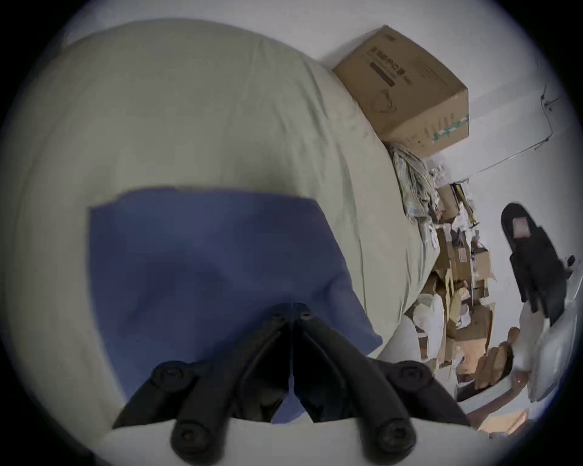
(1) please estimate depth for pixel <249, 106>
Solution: 20.9 cm from the camera.
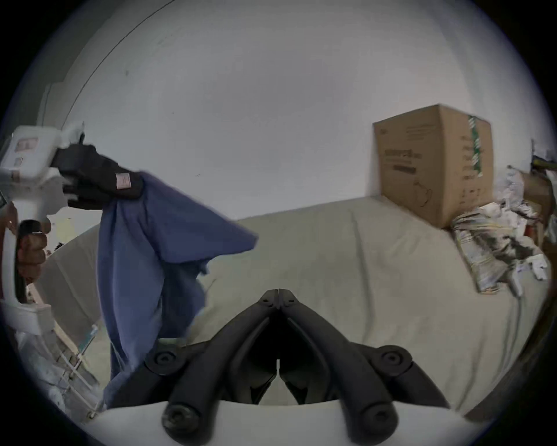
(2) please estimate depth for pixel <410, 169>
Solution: 61.8 cm from the camera.
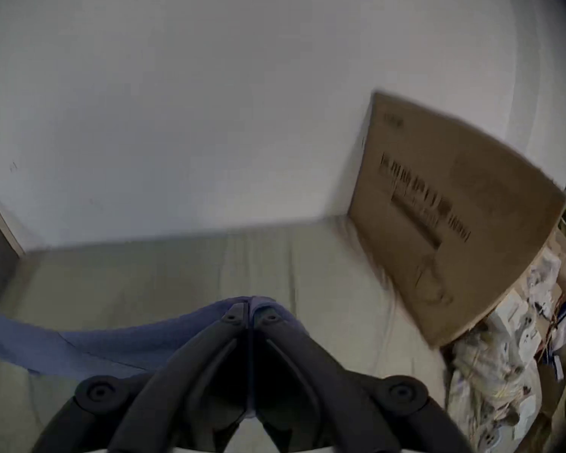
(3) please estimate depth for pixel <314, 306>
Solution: 52.3 cm from the camera.
